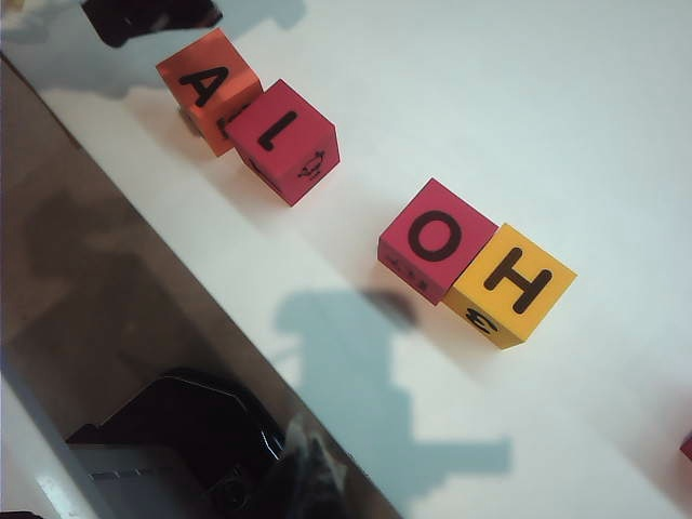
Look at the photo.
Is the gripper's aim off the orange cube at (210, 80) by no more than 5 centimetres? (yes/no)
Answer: no
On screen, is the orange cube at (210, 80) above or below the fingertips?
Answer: above
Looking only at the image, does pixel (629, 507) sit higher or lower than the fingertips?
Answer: lower
